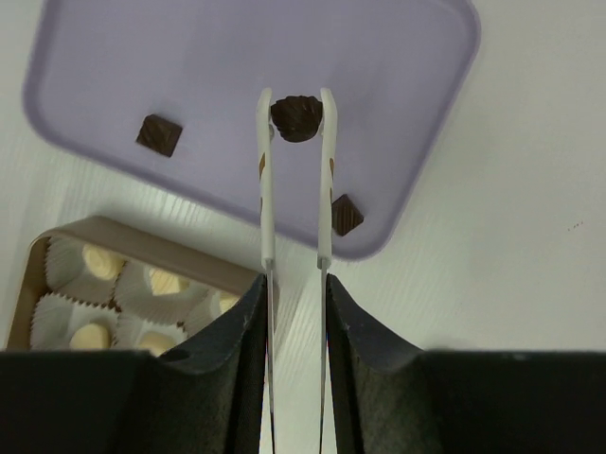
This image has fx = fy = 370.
Panning which way, left or right, would be sensible if you want the lavender tray near [115, 61] centred in the shot?
=> left
After a horizontal flip of this frame, like a selfie preview, where would the lavender tray near [115, 61] appear: left or right?
=> right
